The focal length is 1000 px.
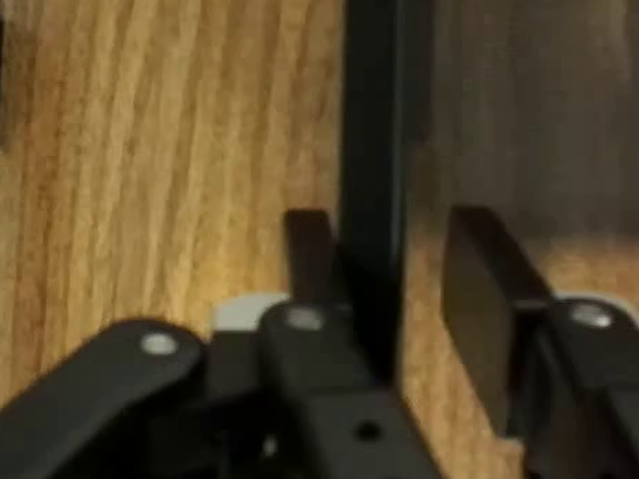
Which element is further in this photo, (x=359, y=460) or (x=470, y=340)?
(x=470, y=340)

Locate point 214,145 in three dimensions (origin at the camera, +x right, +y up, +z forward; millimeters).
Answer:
(-25, 22, 232)

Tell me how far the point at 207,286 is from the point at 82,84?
0.194ft

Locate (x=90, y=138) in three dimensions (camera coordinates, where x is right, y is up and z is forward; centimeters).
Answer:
(-5.6, 2.4, 23.9)

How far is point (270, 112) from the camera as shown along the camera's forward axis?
0.229m

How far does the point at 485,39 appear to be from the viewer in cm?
21.9

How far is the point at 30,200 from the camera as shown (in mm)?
242

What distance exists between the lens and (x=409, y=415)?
4.05 inches

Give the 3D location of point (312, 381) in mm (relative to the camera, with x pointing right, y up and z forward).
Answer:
(-1, -15, 110)

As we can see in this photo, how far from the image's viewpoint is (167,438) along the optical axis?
11.6cm

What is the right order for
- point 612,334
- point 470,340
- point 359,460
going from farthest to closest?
1. point 470,340
2. point 612,334
3. point 359,460

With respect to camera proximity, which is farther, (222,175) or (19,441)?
(222,175)

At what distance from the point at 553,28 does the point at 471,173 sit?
3.5cm

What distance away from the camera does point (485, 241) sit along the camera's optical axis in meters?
0.158

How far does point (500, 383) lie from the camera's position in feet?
0.482

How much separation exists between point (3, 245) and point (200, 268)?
5.2cm

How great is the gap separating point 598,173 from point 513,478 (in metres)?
0.064

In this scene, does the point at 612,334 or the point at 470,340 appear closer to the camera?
the point at 612,334

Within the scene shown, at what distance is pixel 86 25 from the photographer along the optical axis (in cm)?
24.1

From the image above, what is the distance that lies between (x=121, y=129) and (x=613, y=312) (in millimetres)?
138

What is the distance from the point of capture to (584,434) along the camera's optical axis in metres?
0.113

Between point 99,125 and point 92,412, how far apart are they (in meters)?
0.144

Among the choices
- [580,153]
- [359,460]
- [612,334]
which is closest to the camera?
[359,460]
